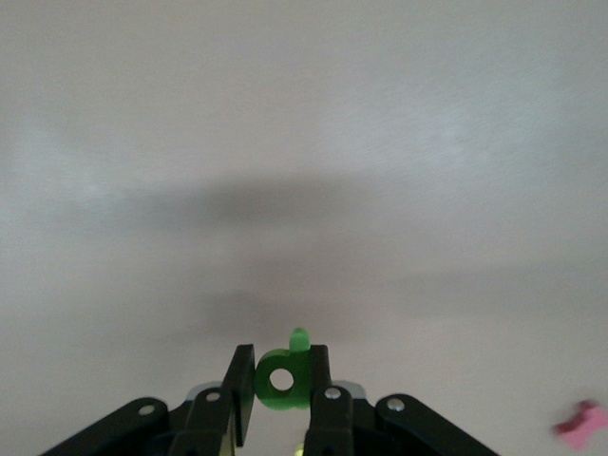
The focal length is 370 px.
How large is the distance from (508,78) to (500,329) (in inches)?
6.22

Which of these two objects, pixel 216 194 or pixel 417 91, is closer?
pixel 417 91

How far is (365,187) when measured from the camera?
0.774 feet

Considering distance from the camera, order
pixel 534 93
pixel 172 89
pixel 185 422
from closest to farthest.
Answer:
pixel 185 422 < pixel 534 93 < pixel 172 89

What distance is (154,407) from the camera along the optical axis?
0.109 meters

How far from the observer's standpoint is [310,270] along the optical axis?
248 millimetres

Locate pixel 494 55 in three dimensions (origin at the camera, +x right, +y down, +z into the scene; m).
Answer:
(0.112, -0.103, 0.216)

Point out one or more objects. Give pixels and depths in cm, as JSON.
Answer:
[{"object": "green letter", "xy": [282, 380], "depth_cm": 20.4}, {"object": "pink letter", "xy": [581, 424], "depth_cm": 24.3}]

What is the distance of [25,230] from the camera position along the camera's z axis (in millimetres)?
265

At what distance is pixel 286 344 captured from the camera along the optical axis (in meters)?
0.258

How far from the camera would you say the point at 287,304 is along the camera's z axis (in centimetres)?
25.3

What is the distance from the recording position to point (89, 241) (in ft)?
0.857

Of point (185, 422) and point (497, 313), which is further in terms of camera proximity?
point (497, 313)

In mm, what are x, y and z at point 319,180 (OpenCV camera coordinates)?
(9, -31, 238)

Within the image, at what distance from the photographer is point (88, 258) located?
26.3cm

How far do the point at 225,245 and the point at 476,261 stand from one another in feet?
0.544

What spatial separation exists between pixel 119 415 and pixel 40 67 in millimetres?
248

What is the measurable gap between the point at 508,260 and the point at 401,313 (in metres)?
0.076
